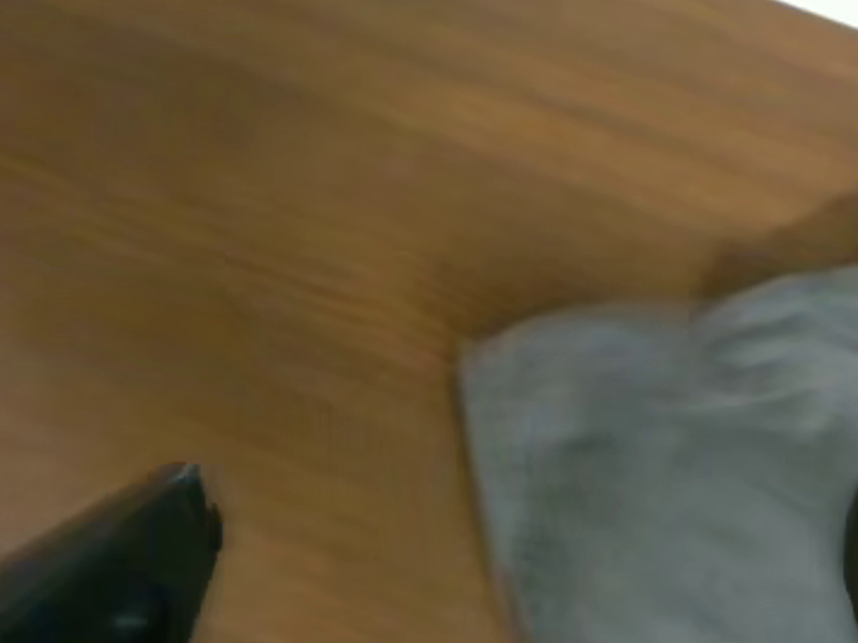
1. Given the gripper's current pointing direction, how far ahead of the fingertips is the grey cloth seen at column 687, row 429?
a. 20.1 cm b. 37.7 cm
a
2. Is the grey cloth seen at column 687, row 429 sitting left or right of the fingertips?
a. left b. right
b
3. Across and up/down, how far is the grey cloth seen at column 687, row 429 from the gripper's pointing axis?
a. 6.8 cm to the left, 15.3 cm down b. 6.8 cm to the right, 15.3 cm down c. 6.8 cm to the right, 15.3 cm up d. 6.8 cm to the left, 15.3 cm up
b
